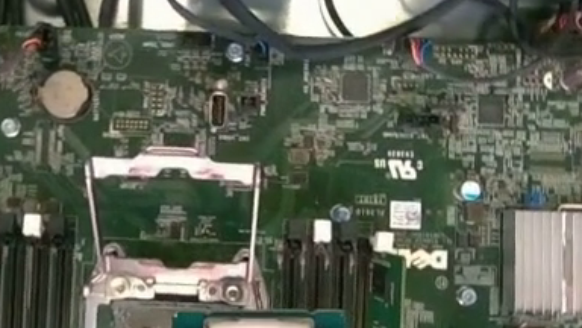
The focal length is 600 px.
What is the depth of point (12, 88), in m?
0.258
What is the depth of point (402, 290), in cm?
21.6
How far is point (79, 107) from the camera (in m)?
0.250
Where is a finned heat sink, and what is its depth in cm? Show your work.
Position in the image: (560, 263)
Edge pixels: (562, 210), (562, 316)
Size in pixels = 316 − 210 = 106 px
Actual size ≈ 4.3 cm
Distance = focal length × actual size ÷ size in pixels = 600 × 4.3 ÷ 106 = 24.3 cm
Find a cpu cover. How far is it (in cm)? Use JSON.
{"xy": [205, 169], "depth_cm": 23.1}
